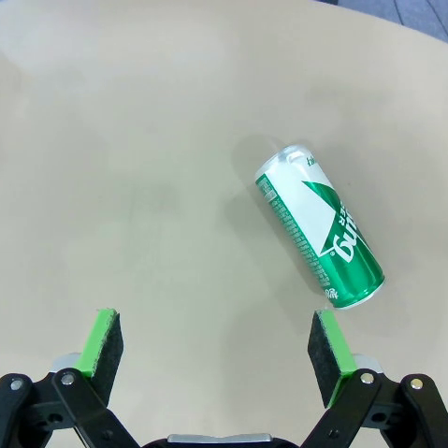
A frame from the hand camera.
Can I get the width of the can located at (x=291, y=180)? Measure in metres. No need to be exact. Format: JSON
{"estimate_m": 0.05}

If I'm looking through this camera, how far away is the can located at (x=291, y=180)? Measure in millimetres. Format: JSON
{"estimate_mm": 253}

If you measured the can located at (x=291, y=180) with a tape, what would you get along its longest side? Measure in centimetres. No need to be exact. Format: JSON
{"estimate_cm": 14}

